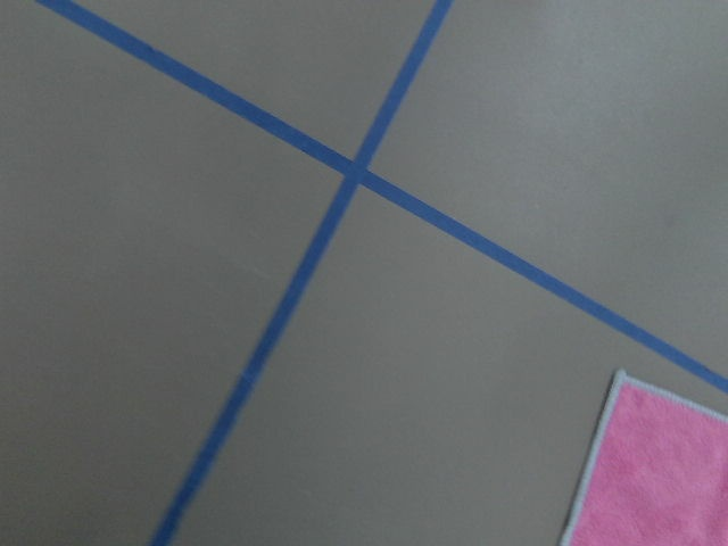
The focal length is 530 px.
Pixel (371, 56) appears at a camera distance of 32.9 cm.
From the viewpoint of this photo, pixel (420, 511) is 33.3 cm away.
The camera's distance to pixel (457, 166) is greater than its distance to pixel (32, 503) by 6.5 cm.
